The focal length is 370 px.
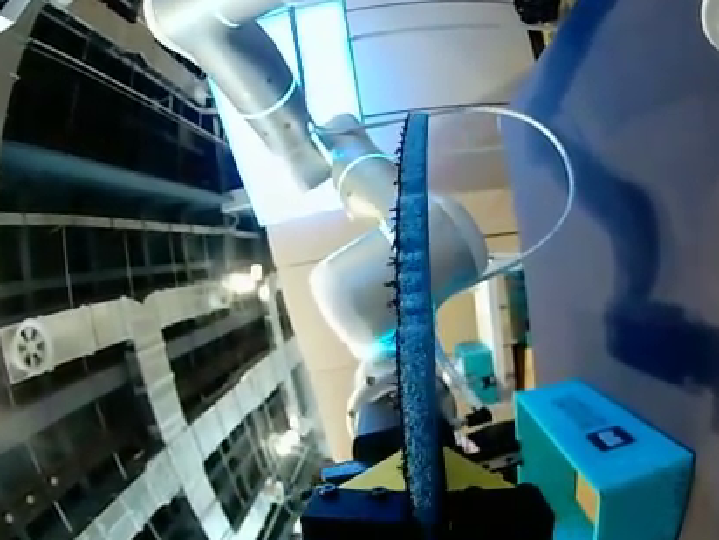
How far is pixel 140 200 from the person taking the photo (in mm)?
4300

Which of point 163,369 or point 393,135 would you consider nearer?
point 393,135

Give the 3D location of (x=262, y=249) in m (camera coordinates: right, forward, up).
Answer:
(-1.753, 6.511, 0.395)

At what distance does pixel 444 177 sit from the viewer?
209.0cm

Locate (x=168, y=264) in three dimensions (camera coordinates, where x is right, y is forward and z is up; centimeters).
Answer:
(-265.9, 463.2, 13.3)

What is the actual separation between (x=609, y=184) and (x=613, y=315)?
7.90 inches

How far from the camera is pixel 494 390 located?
1.677 metres

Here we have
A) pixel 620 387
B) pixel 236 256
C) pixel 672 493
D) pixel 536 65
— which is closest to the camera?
pixel 672 493

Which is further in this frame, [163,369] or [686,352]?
[163,369]

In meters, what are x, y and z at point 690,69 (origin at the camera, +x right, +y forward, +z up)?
(0.306, 0.213, 0.218)

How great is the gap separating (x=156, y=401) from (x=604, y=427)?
463.6cm

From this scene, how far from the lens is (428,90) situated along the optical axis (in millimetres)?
2007

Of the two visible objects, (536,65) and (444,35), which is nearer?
(536,65)

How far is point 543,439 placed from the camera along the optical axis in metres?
0.613

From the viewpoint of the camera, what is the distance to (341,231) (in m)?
2.248

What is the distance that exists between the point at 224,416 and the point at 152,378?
50.19 inches

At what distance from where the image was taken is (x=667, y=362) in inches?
12.71

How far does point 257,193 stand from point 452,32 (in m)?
1.513

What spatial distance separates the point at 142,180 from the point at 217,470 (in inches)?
152.23

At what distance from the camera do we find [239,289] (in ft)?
19.246

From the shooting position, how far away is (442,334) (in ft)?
7.311

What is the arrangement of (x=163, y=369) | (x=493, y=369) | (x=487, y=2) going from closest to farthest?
(x=493, y=369)
(x=487, y=2)
(x=163, y=369)

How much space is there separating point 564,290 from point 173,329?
4.815m
